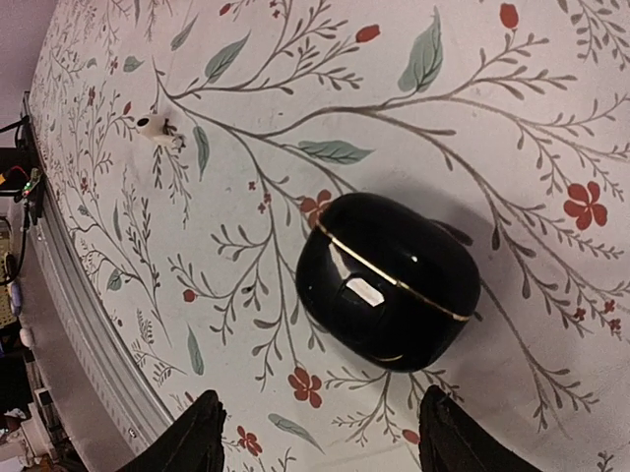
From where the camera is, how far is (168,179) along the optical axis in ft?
0.55

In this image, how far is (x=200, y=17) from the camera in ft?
0.48

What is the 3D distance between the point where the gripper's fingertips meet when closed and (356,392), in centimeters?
3.0

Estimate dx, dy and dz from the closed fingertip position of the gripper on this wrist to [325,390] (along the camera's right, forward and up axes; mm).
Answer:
(2, 33, -11)

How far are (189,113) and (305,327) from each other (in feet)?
0.39

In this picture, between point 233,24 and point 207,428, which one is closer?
point 207,428

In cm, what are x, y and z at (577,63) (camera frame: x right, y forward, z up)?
(7.7, 6.9, 5.0)

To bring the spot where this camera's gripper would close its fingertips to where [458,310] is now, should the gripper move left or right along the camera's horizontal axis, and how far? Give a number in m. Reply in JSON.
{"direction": "right", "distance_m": 0.035}

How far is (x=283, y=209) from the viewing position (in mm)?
128

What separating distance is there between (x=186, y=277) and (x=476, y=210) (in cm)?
13.9

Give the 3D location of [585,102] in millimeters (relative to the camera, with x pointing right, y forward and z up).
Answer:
(78, 70, 38)

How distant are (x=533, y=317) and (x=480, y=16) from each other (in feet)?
0.31

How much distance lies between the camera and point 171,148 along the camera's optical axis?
164mm

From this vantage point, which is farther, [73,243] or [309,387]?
[73,243]

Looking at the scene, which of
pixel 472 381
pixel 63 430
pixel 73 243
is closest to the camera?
pixel 472 381

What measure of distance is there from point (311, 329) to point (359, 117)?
0.08m

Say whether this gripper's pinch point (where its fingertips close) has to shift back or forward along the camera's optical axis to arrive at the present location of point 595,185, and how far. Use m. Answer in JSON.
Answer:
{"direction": "back", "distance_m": 0.021}

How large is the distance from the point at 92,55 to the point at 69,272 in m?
0.21

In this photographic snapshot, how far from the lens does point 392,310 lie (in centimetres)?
8.4

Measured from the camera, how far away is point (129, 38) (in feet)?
0.62

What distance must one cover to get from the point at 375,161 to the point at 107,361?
0.935ft

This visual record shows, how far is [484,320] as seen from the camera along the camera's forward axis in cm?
9.3

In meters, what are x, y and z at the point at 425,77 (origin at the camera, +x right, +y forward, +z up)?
(0.035, 0.095, 0.050)

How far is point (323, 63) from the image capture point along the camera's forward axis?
113 mm

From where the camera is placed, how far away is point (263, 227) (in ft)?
0.44

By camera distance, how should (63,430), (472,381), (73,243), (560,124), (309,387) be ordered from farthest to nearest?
(63,430), (73,243), (309,387), (472,381), (560,124)

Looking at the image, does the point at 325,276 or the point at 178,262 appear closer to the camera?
the point at 325,276
